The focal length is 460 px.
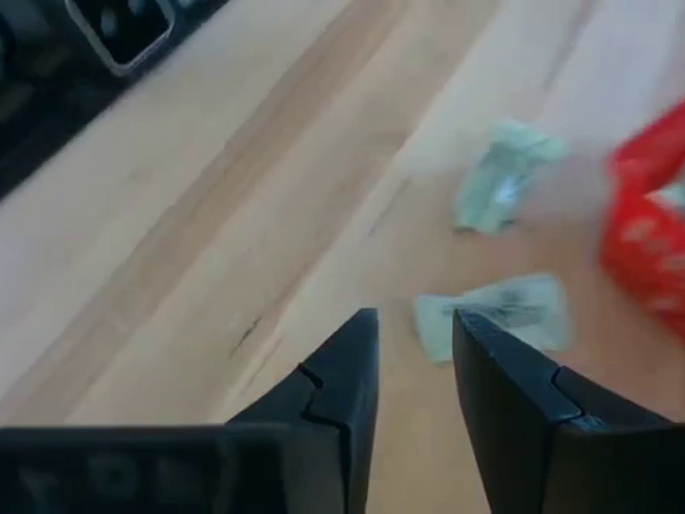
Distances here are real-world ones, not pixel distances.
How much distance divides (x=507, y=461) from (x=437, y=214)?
0.414 ft

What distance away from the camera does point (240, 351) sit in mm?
169

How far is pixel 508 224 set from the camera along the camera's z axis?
18.3 centimetres

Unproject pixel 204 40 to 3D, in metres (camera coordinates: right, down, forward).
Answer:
(-0.073, -0.115, 0.253)

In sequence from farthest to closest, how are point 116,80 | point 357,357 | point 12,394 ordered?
1. point 116,80
2. point 12,394
3. point 357,357

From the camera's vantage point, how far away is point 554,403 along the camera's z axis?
63mm

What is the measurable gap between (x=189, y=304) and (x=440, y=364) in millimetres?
94

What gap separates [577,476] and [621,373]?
0.394ft

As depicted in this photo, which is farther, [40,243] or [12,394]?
[40,243]

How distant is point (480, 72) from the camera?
0.23m

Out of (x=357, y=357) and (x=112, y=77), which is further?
(x=112, y=77)

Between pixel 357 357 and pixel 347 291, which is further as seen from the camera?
pixel 347 291

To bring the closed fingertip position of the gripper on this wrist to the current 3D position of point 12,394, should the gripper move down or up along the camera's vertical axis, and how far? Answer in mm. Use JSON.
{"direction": "down", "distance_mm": 28}

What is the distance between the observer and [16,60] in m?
0.25

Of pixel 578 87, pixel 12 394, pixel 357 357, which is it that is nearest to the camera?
pixel 357 357

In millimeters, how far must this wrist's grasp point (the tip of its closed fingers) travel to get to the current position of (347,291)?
71

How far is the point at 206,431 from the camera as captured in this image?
37mm

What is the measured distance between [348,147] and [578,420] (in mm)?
170

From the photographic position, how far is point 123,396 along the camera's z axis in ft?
0.53

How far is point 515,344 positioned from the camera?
0.08 metres

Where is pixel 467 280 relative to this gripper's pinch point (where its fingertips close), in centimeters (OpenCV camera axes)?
(2.8, -0.9, 6.6)

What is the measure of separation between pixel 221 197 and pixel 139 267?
44 mm

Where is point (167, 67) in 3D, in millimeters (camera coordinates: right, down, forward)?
(-88, -96, 242)

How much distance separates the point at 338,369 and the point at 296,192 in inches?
5.36

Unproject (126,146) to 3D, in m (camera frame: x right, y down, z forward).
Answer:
(-0.096, -0.049, 0.215)

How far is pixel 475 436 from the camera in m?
0.09

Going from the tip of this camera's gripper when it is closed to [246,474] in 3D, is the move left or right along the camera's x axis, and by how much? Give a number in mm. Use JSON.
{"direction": "left", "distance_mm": 27}
